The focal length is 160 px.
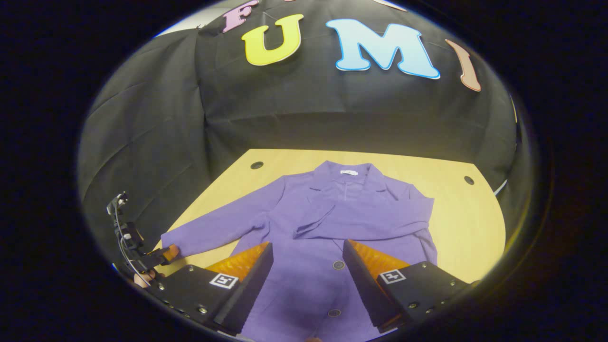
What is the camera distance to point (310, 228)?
11.84 inches

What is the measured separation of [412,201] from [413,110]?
1.126ft

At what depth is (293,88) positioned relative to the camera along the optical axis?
48.1 cm

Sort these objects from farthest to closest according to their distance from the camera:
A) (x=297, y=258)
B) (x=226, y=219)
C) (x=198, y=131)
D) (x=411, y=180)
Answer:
(x=198, y=131) > (x=411, y=180) > (x=226, y=219) > (x=297, y=258)

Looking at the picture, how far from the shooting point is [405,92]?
344 mm

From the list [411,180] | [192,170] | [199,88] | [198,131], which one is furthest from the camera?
[192,170]

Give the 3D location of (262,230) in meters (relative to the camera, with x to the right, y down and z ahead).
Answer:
(-0.096, 0.144, 0.319)

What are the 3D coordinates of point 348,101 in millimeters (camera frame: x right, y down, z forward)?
(150, -283, 449)

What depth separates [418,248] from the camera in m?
0.212

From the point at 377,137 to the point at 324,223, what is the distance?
1.316 ft

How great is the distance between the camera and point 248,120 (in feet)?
2.065

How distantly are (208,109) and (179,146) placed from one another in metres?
0.293

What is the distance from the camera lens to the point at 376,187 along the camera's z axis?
0.380 metres

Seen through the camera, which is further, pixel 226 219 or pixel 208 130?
pixel 208 130

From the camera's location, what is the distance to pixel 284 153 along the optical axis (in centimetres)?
64.0

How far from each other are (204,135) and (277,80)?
59.5 cm

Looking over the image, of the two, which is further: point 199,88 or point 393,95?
point 199,88

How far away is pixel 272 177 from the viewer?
50.2 cm

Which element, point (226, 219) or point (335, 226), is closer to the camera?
point (335, 226)

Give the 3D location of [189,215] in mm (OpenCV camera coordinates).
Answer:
(-379, 151, 377)

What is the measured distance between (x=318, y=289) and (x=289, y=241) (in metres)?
0.132

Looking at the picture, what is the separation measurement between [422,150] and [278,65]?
0.666 metres

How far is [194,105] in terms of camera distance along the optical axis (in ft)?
1.969
